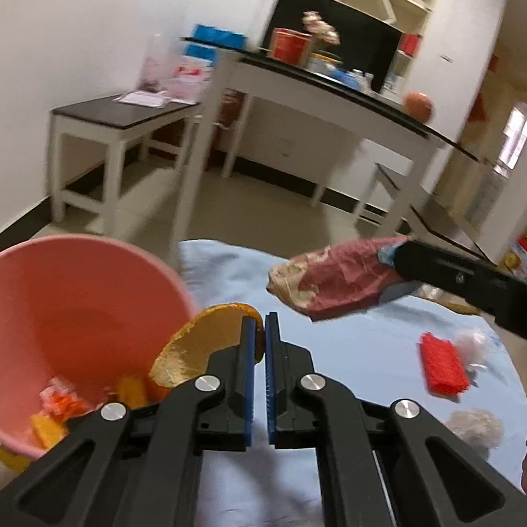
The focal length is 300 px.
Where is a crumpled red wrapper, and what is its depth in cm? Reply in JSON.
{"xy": [336, 279], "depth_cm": 16.9}
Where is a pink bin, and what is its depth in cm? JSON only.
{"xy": [59, 294], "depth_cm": 28.9}
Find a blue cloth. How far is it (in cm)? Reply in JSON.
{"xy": [356, 344], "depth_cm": 33.5}
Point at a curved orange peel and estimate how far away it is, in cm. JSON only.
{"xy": [198, 345], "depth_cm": 13.4}
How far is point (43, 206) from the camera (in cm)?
93.5
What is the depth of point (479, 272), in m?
0.108
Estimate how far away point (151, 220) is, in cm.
127.9
